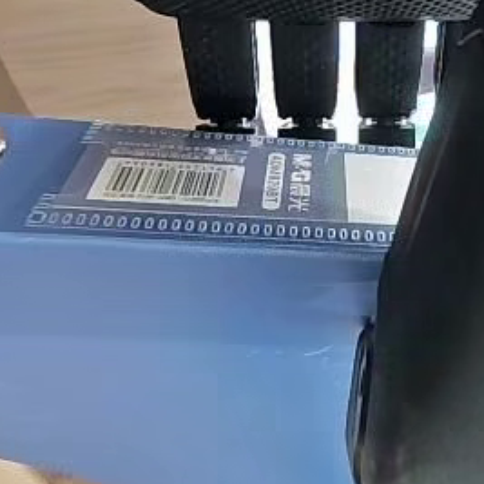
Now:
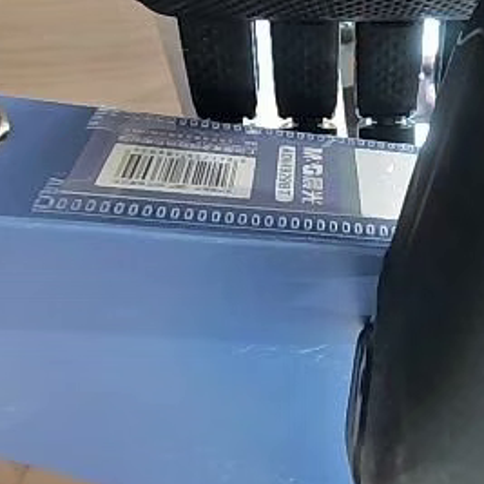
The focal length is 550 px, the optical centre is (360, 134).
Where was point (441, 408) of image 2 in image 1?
on the gripper
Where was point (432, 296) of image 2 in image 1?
on the gripper
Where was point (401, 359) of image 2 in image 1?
on the gripper
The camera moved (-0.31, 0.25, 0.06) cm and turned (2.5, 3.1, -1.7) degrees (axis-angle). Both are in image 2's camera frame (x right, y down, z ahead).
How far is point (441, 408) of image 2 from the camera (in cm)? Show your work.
Same point in image 1: it moves with the camera, so can't triangulate
Depth by eye ≈ 7.7 cm
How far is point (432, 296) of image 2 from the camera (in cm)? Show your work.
Same point in image 1: it moves with the camera, so can't triangulate
Depth by eye ≈ 7.2 cm
